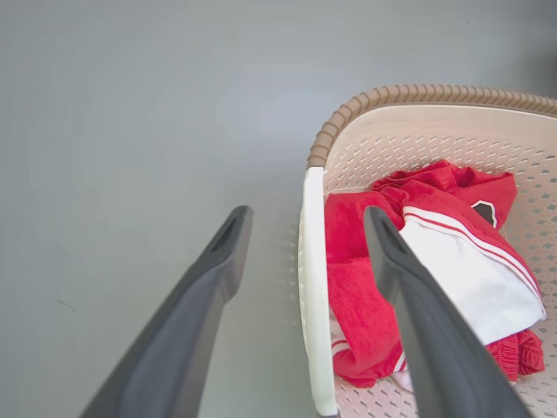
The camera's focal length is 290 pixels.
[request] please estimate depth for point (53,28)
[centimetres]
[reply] 29.1 cm
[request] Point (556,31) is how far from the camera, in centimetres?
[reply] 41.2 cm
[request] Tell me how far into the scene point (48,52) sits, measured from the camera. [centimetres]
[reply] 28.5 cm
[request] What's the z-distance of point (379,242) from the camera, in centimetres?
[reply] 8.9 cm
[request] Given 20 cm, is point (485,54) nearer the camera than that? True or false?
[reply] False
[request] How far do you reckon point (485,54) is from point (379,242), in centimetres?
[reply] 48.0 cm
